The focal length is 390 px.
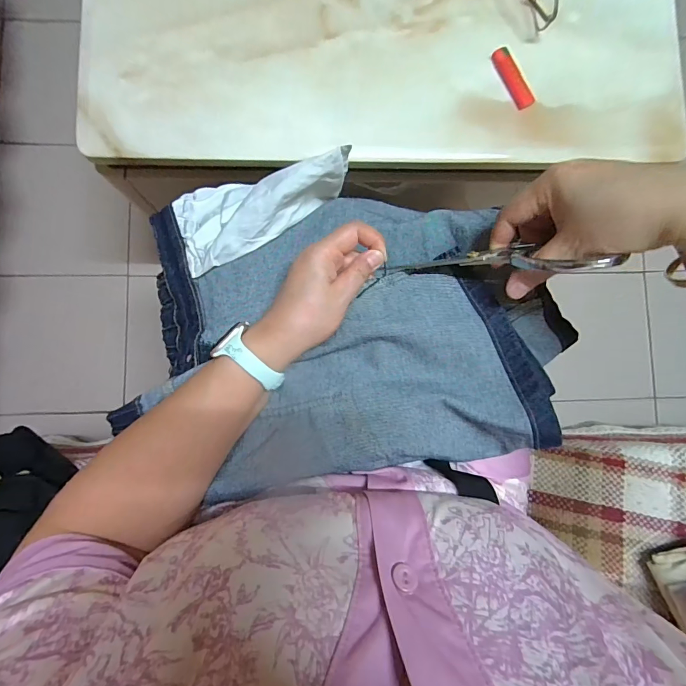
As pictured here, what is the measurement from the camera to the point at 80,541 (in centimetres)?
27.7

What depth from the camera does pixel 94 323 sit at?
851 millimetres

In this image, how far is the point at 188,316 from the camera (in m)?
0.38

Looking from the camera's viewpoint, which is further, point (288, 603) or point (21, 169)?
point (21, 169)

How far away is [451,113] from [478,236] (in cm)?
20.2

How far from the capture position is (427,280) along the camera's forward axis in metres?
0.34

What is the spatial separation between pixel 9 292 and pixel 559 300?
134.0 centimetres

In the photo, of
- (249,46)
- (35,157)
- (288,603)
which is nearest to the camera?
(288,603)

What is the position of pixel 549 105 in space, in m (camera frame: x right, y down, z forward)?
(0.252, -0.291, 0.474)

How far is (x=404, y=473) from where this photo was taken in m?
0.32

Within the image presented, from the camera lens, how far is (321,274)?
0.32 m

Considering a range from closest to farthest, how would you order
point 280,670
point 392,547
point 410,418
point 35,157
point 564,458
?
1. point 280,670
2. point 392,547
3. point 410,418
4. point 564,458
5. point 35,157

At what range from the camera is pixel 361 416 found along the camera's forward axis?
32.6 cm

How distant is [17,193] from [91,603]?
1.01 metres

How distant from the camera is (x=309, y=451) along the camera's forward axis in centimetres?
32.5

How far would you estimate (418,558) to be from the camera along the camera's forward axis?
232 millimetres

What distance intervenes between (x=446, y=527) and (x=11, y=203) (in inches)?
44.17

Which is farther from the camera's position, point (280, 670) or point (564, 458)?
point (564, 458)

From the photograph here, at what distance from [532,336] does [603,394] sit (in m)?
0.81

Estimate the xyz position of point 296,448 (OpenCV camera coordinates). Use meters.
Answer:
(-0.039, 0.090, 0.330)

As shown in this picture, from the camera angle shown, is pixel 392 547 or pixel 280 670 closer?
pixel 280 670

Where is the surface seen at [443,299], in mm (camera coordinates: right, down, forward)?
(88, -38, 341)

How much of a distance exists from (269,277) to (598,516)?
0.54m
